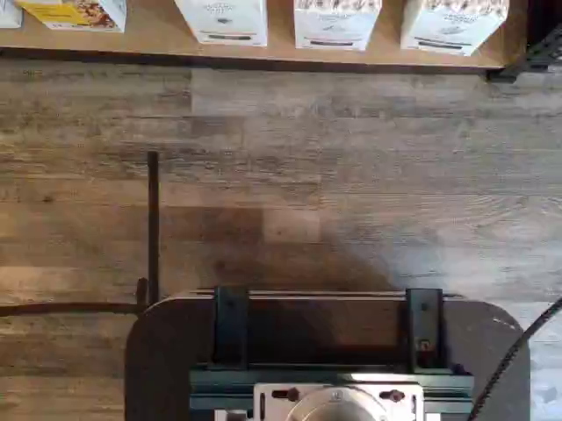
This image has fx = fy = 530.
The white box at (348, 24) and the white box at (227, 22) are 18.3 centimetres apart.
